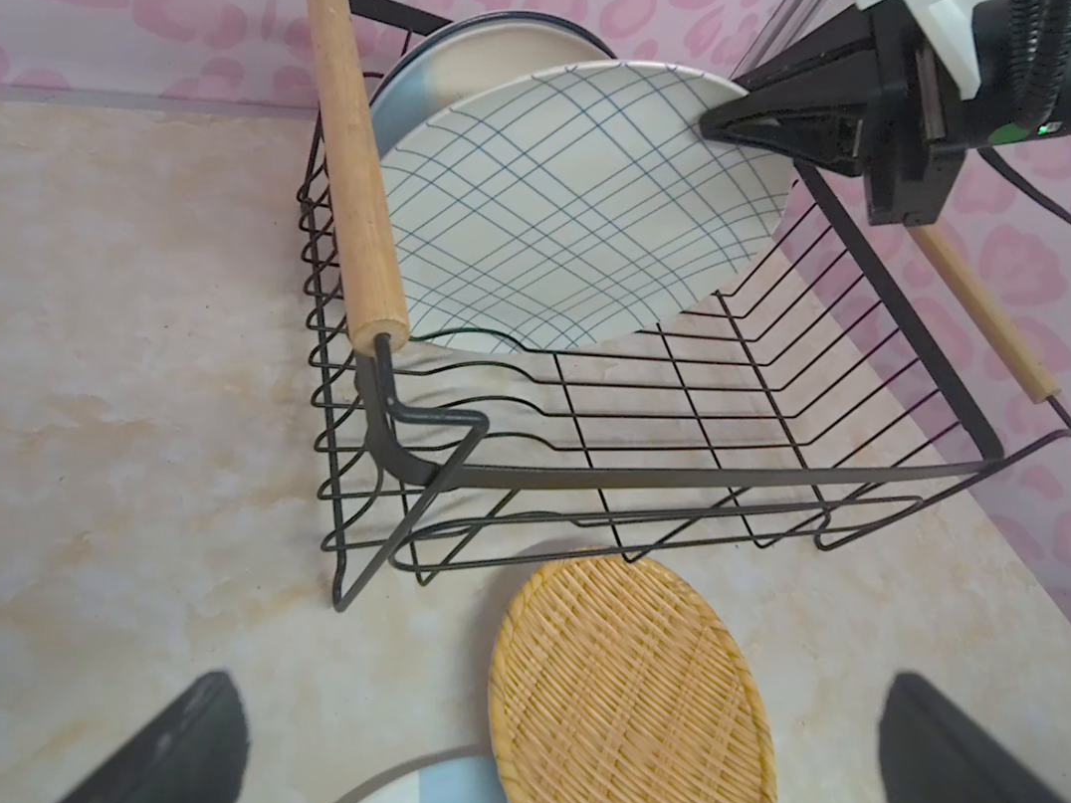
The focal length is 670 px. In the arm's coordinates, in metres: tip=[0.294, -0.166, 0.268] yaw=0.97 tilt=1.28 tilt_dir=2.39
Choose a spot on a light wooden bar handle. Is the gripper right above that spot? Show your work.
Light wooden bar handle: at (371, 274)
Spot straight below the gripper: below the image
Error right in the image ~ -0.033 m
Error up in the image ~ 0.128 m
Image right, in the arm's axes = (cos(yaw), sin(yaw)) = (cos(0.97), sin(0.97)) = (0.565, 0.825)
Image up, in the arm's axes = (-sin(yaw), cos(yaw)) = (-0.825, 0.565)
Move = error right * image right + error up * image up = -0.033 * (0.565, 0.825) + 0.128 * (-0.825, 0.565) = (-0.124, 0.045) m
Goal = tip + move = (0.294, -0.166) + (-0.124, 0.045) = (0.170, -0.121) m
Distance to move = sqrt((-0.124)**2 + 0.045**2) = 0.132 m
Lined up (within 0.02 m)? 0.132 >= 0.02, so no
